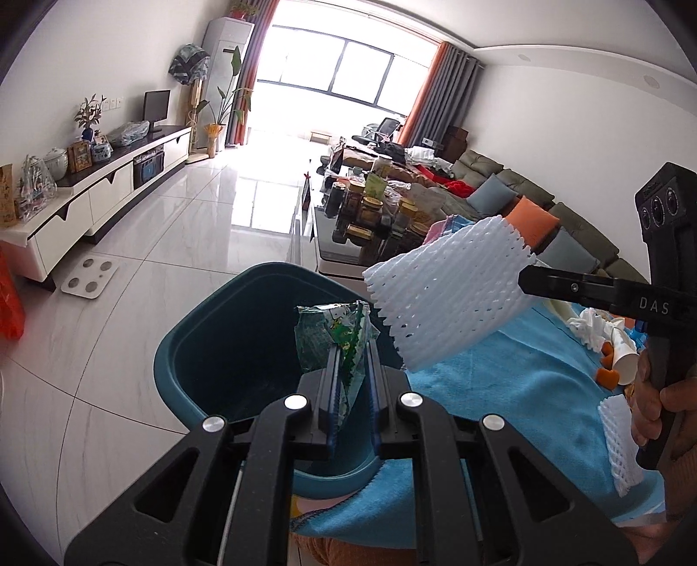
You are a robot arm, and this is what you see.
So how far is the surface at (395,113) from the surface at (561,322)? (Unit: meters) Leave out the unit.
5.087
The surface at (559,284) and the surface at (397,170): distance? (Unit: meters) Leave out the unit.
2.358
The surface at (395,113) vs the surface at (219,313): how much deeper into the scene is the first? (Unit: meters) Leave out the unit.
4.019
